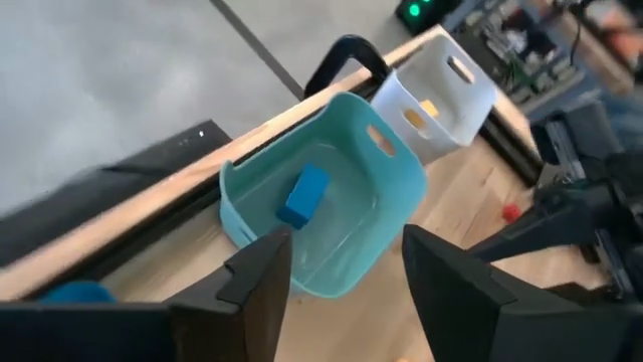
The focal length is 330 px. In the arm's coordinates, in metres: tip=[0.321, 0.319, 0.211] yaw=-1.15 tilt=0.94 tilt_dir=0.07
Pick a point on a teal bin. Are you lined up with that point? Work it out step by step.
Teal bin: at (376, 190)
Going straight down, the gripper lands at: (229, 318)
Offset right in the picture ≈ 0.156 m
Offset up in the picture ≈ 0.156 m
Picture right, in the arm's axes = (cos(yaw), sin(yaw)) = (cos(-1.15), sin(-1.15)) = (0.408, -0.913)
Picture up, in the arm's axes = (-sin(yaw), cos(yaw)) = (0.913, 0.408)
Move = offset right * picture right + offset up * picture up = 0.156 * (0.408, -0.913) + 0.156 * (0.913, 0.408) = (0.206, -0.079) m
New position = tip + move = (0.321, 0.319) + (0.206, -0.079) = (0.527, 0.240) m
Distance to move = sqrt(0.206^2 + (-0.079)^2) = 0.221 m
Lined up (within 0.02 m)? 0.221 >= 0.02, so no
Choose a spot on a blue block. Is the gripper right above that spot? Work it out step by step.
Blue block: at (295, 212)
Going straight down, the gripper lands at: (229, 318)
Offset right in the picture ≈ 0.046 m
Offset up in the picture ≈ 0.096 m
Picture right, in the arm's axes = (cos(yaw), sin(yaw)) = (cos(-1.15), sin(-1.15)) = (0.408, -0.913)
Picture up, in the arm's axes = (-sin(yaw), cos(yaw)) = (0.913, 0.408)
Move = offset right * picture right + offset up * picture up = 0.046 * (0.408, -0.913) + 0.096 * (0.913, 0.408) = (0.106, -0.003) m
New position = tip + move = (0.321, 0.319) + (0.106, -0.003) = (0.427, 0.316) m
Distance to move = sqrt(0.106^2 + (-0.003)^2) = 0.106 m
Lined up (within 0.02 m)? 0.106 >= 0.02, so no
